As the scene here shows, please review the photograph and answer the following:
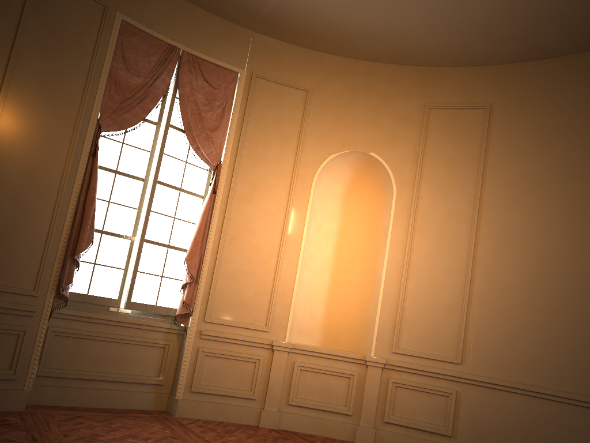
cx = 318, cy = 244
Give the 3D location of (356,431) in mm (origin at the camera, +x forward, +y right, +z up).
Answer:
(5264, 389, -1921)

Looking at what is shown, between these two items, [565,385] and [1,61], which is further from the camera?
[565,385]

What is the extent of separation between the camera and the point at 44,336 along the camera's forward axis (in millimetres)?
4734

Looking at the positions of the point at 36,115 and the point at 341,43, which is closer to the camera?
the point at 36,115

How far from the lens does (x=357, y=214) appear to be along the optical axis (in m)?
6.19

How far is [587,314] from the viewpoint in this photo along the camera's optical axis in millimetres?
4629

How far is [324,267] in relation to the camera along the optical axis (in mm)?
6053

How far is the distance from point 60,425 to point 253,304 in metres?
2.12

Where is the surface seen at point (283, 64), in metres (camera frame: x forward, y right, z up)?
(5.89, -0.41, 2.08)

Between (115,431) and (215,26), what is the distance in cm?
420

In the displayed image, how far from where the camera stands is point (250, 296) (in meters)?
5.49

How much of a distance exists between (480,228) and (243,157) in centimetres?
266

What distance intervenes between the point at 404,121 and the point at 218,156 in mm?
2154

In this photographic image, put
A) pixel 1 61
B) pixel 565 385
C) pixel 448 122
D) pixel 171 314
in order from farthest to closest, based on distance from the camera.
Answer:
pixel 448 122
pixel 171 314
pixel 565 385
pixel 1 61

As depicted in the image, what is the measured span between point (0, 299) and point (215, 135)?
101 inches

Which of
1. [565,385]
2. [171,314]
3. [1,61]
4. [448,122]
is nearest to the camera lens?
[1,61]

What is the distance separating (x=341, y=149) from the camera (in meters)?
5.86

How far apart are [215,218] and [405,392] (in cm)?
271

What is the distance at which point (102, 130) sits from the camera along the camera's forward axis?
487 cm

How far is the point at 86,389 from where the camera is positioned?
193 inches

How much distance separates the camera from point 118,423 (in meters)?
4.49

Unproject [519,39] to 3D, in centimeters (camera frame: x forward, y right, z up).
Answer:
(517, 204, 208)

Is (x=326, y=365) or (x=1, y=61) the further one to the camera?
(x=326, y=365)
